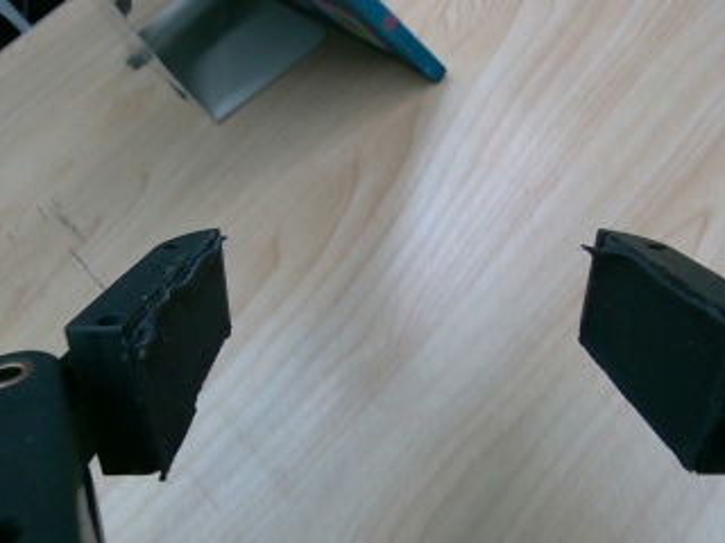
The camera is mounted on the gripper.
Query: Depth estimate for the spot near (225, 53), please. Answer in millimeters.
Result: 292 mm
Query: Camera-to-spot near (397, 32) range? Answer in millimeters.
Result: 199 mm
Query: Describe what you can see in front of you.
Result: I see a light wood-grain surface with a few dark scuff marks on the left. My two black gripper fingers come in from the left and right sides. At the top there is a grey, metallic-looking object next to a flat blue item, both partly cut off by the edge of the view.
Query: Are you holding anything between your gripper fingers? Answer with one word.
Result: No
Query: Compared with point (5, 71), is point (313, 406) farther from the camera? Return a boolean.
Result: false
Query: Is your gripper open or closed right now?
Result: My gripper is open, with a wide gap between its two fingers.
